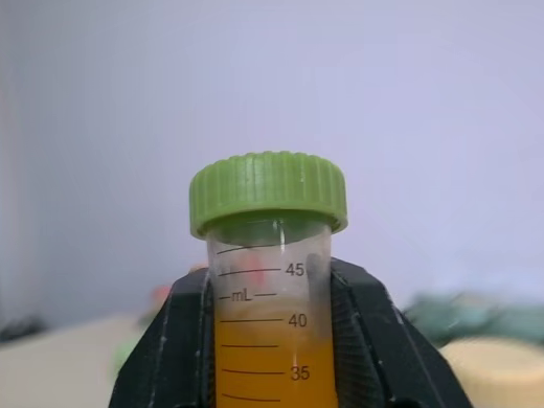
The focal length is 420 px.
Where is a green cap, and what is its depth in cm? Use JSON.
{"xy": [268, 180], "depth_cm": 7.8}
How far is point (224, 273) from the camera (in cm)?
8.6
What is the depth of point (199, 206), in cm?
8.6
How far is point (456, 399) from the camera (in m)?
0.06
